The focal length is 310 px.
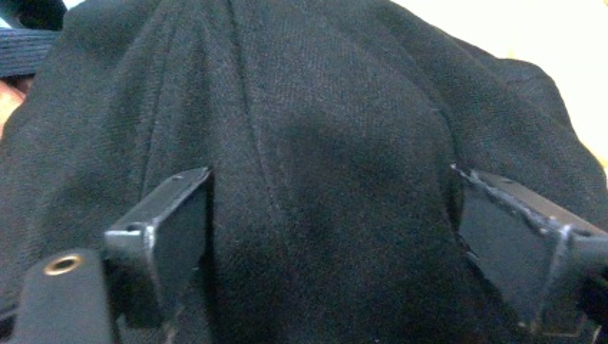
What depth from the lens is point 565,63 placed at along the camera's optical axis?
0.191m

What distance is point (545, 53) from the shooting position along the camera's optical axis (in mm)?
194

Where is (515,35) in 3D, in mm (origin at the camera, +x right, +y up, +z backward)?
(137, 88, -199)

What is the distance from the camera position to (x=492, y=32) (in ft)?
0.657

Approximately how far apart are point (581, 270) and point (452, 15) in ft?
0.640

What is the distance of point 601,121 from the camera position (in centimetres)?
17.8

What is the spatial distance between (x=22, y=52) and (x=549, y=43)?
37.8 centimetres

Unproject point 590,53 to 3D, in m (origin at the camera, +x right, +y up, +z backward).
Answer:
(0.178, 0.073, -0.193)

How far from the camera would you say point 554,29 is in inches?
7.86

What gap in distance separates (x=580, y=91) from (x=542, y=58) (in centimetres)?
2.9

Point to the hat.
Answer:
(323,165)

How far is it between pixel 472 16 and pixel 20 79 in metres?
0.343

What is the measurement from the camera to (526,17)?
0.203 meters

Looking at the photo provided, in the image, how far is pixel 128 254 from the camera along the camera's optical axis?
0.062m

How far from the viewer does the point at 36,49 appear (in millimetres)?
248
